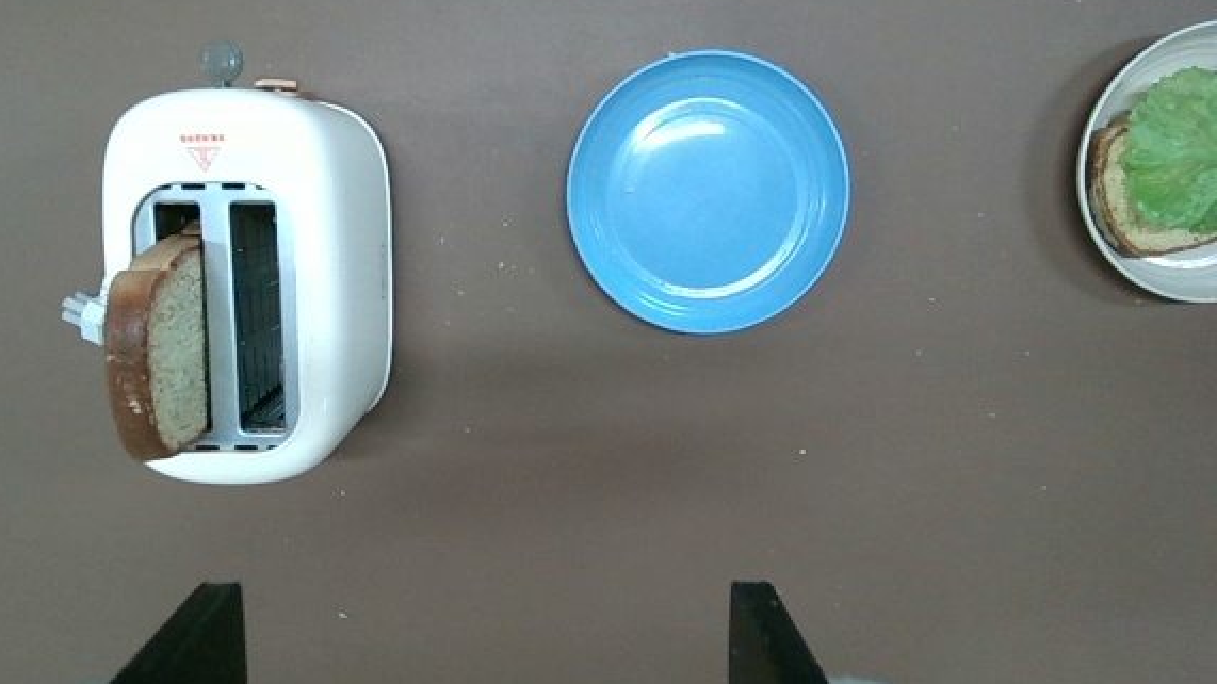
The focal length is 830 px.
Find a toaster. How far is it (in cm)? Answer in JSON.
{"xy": [276, 171], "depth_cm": 44.1}
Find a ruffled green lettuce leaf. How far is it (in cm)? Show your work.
Pixel: (1171, 128)
Edges: (1170, 75), (1170, 226)
Span in the image = 226 - 75 = 151 px
Real span: about 10.4 cm
Depth = focal length * real span / span in the image = 830 * 10.4 / 151 = 57.2 cm
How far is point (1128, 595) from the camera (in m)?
0.646
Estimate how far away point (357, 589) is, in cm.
64.5
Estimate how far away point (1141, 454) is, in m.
0.630
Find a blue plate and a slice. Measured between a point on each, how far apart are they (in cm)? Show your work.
Blue plate: at (708, 173), depth: about 59.4 cm
Slice: at (154, 320), depth: about 39.0 cm
Gap across the image: about 31.9 cm
Depth gap = 59.4 - 39.0 = 20.4 cm
Distance = sqrt(gap across the image^2 + depth gap^2) = sqrt(31.9^2 + 20.4^2) = 37.9 cm
